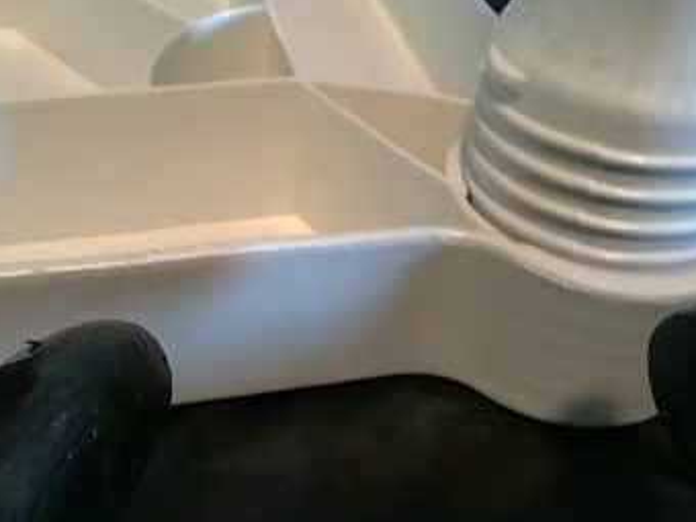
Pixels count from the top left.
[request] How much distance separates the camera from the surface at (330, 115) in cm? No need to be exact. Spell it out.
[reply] sixteen centimetres
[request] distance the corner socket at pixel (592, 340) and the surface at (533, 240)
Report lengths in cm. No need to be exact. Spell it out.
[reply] two centimetres
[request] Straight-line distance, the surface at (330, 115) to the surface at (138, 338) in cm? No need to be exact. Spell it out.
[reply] eight centimetres
